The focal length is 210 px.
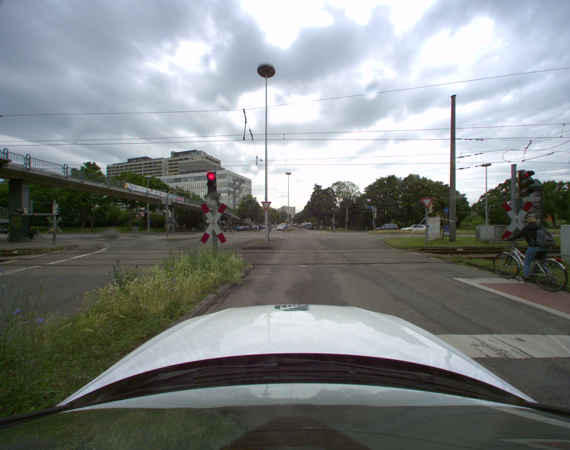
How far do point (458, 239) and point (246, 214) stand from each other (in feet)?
136

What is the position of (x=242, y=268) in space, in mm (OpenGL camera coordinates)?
(-1451, -1400, -6706)

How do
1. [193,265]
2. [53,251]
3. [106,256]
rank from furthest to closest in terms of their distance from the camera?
[53,251] > [106,256] > [193,265]

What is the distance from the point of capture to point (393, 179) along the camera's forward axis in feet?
177

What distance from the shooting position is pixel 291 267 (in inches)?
294

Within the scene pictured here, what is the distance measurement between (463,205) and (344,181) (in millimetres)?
30086

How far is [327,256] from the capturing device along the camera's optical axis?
33.4 ft

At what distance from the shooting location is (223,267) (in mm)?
6243

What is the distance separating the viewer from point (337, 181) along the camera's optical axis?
68031 millimetres

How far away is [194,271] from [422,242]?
622 inches

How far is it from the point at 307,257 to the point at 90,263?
9229 millimetres

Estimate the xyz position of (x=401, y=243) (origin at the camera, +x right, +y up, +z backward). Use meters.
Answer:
(8.07, -1.37, -15.27)

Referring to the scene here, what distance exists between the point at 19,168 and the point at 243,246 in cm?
1881

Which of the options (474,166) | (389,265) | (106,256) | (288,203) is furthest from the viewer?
(288,203)

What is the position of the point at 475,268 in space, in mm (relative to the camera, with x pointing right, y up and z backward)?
(6302, -1487, -7210)

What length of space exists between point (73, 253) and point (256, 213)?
132 feet

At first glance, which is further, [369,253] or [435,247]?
[435,247]

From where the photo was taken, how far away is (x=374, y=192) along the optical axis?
53.0 meters

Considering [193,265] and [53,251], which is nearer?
[193,265]

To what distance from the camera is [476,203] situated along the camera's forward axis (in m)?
58.8

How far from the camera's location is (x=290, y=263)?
8502 millimetres

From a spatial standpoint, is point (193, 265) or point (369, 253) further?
point (369, 253)

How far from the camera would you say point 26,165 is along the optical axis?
16853 millimetres
